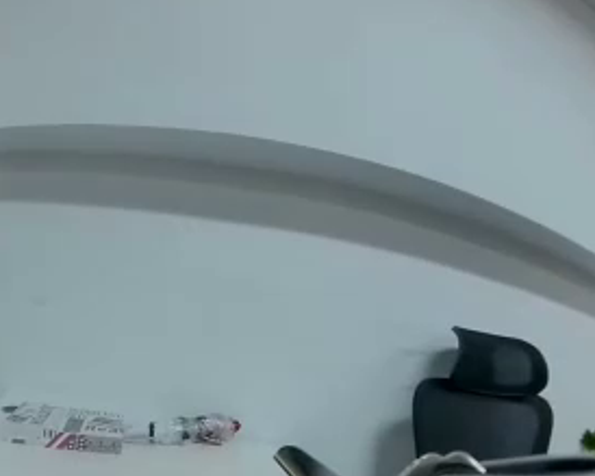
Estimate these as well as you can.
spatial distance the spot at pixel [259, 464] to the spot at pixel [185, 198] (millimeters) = 698
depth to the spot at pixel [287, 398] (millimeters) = 801
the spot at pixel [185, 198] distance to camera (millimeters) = 872
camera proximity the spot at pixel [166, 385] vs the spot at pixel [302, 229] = spot at pixel [166, 385]
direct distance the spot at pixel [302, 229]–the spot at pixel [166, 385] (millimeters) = 558
